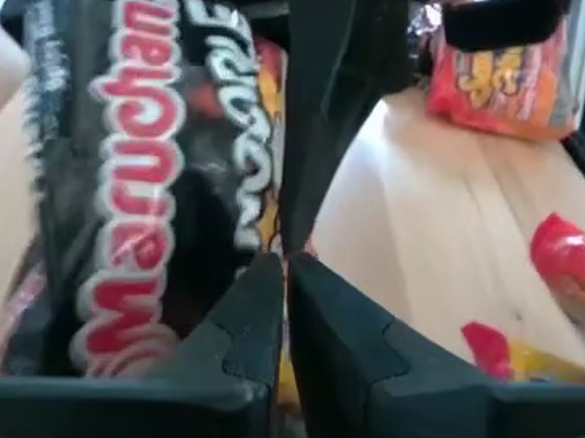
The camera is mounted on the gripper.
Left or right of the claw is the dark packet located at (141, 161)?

left

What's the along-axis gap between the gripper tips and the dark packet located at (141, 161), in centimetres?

roughly 0.7 cm

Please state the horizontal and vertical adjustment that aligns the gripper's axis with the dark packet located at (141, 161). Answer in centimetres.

left: 2.9 cm, up: 2.2 cm

